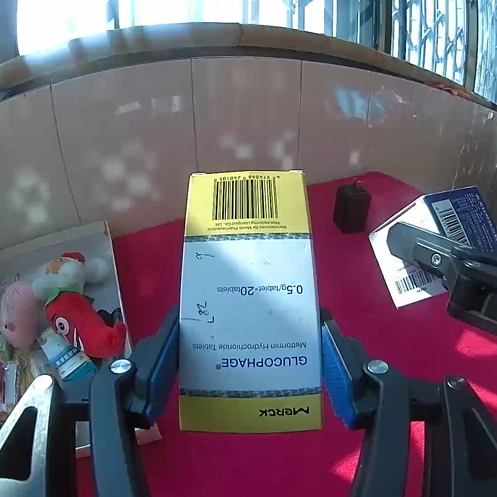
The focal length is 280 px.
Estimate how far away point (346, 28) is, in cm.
57.0
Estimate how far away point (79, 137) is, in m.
0.311
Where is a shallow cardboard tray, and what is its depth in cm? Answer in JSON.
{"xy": [38, 245], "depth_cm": 33.2}
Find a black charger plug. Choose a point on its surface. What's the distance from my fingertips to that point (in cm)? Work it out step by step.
Where the fingertips would meet: at (249, 312), depth ≈ 13.1 cm
Black charger plug: at (350, 208), depth ≈ 38.7 cm
Forward = object depth − fingertip depth = 38.7 − 13.1 = 25.6 cm
Right of the fingertips ≈ 14.7 cm
Down from the fingertips ≈ -7.9 cm
Straight-line distance = √(forward² + right² + down²) = √(25.6² + 14.7² + (-7.9)²) = 30.6 cm
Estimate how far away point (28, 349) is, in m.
0.215
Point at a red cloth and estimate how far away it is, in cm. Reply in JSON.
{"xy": [253, 477], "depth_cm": 15.5}
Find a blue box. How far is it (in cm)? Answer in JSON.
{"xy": [464, 217], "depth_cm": 12.5}
